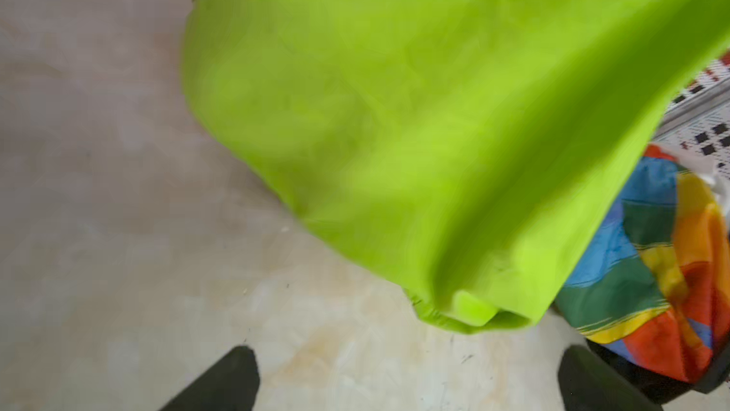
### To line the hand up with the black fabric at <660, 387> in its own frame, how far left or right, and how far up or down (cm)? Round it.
Right: 28 cm; down: 26 cm

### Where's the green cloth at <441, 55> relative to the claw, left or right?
Right

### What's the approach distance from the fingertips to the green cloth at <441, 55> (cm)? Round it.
7 cm

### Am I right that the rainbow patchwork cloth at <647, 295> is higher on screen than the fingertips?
Yes

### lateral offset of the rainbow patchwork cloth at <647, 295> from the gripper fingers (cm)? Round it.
Right: 27 cm

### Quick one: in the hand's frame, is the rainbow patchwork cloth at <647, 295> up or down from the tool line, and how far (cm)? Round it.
Down: 18 cm

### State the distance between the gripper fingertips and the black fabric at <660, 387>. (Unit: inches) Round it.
16 in

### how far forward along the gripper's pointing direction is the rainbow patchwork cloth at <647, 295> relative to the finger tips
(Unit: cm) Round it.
20 cm

